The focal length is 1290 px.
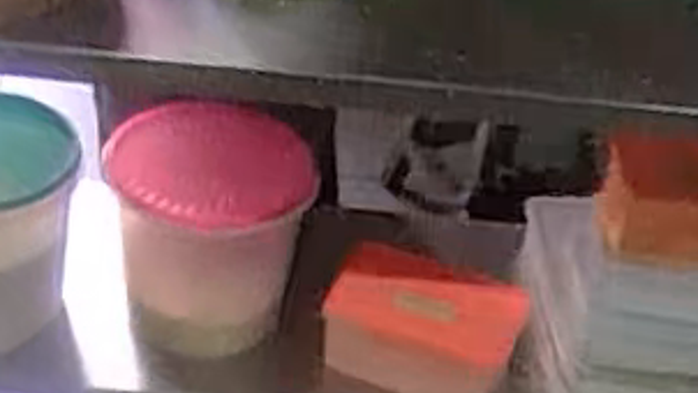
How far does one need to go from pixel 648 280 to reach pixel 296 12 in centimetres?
62.0

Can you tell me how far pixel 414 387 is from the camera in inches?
63.77

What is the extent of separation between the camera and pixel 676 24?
1.414 metres

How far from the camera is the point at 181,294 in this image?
1712 mm

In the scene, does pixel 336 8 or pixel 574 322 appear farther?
pixel 574 322

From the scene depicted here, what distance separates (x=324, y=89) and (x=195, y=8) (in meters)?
0.175

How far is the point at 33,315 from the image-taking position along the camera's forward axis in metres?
1.556

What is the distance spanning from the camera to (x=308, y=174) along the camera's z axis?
1.460 metres

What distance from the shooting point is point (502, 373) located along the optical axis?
1.620m

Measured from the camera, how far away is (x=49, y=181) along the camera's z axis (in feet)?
4.980

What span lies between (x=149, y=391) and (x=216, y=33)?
1.721 ft

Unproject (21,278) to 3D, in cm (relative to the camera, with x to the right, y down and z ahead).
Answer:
(-39.0, 9.8, 153.7)

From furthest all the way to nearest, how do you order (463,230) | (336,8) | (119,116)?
(463,230) > (119,116) > (336,8)

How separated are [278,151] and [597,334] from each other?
50.0 cm

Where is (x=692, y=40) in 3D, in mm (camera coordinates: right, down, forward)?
(381, -173, 1435)

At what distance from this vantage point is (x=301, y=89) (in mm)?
1281

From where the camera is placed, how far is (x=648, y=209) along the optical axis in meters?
1.684

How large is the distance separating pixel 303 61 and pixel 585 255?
0.579 metres

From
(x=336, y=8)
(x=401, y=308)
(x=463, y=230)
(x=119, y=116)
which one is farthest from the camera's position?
(x=463, y=230)

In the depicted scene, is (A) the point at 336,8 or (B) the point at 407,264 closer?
(A) the point at 336,8

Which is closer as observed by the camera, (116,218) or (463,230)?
(116,218)

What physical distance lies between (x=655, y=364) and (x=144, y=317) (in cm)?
65.6

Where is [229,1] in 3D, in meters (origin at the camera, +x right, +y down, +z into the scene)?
(-0.120, -0.197, 1.306)
